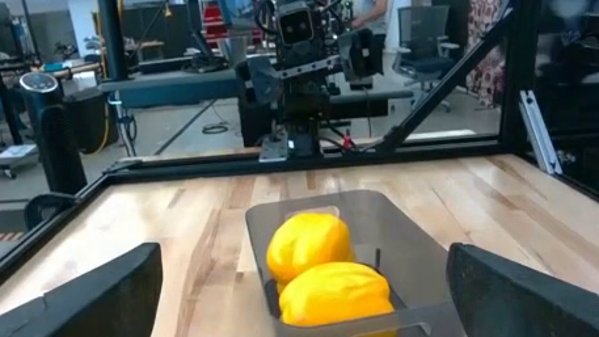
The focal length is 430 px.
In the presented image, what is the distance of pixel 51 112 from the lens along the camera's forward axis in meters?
1.502

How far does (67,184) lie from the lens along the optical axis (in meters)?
1.586

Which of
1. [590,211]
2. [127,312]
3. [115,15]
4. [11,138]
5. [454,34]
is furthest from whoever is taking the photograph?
[454,34]

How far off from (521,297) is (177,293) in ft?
1.304

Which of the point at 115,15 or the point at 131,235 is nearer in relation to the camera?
the point at 131,235

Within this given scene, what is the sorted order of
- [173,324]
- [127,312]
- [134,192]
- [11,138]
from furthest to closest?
[11,138] → [134,192] → [173,324] → [127,312]

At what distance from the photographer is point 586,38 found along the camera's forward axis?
744 mm

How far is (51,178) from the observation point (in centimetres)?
157.0

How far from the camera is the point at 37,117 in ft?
4.946

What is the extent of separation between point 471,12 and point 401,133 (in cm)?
502.0

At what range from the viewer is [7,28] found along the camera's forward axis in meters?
4.141

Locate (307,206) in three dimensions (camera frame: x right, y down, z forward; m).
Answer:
(0.007, 0.039, 0.432)

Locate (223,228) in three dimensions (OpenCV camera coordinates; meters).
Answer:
(-0.103, 0.081, 0.562)

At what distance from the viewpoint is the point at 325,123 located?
0.798 m

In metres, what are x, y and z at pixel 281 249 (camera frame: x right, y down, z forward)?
(-0.017, 0.071, 0.366)

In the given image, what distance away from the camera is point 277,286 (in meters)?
0.414

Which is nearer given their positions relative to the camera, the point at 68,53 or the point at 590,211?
the point at 590,211

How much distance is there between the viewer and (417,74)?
18.071 ft

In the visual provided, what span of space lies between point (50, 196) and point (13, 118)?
451.1 centimetres

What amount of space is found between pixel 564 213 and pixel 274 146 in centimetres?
48.9

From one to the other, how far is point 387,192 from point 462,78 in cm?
26.1

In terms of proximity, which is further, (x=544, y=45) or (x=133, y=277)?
(x=544, y=45)

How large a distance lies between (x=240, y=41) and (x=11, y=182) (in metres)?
3.332
